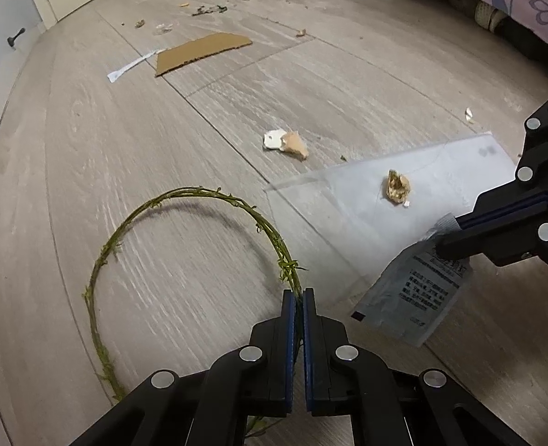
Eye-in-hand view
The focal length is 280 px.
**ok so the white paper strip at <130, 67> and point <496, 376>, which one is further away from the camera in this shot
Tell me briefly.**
It would be the white paper strip at <130, 67>.

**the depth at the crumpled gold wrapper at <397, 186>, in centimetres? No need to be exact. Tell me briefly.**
The depth is 17 centimetres.

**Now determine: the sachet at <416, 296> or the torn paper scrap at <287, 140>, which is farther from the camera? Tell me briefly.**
The farther one is the torn paper scrap.

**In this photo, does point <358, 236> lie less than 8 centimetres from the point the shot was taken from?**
No.

